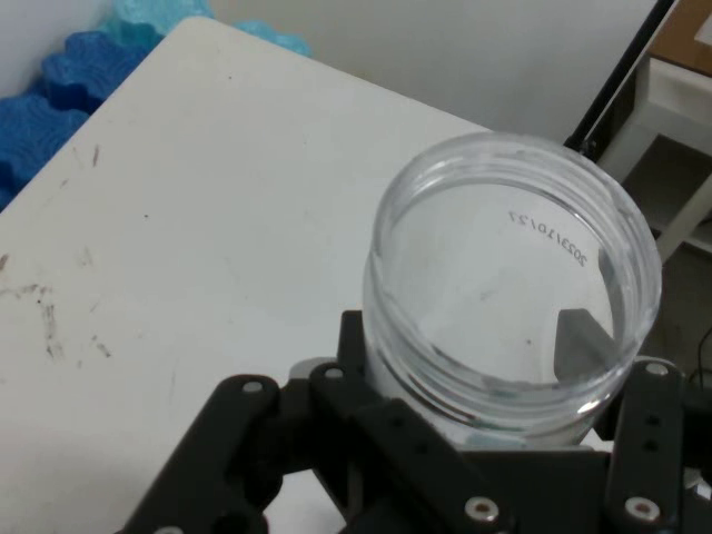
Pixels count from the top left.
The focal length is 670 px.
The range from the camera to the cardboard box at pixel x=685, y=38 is 120.2 centimeters.
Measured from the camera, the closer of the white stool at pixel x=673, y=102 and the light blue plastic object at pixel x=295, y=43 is the light blue plastic object.
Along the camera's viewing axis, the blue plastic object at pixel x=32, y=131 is 74.0 centimeters out.
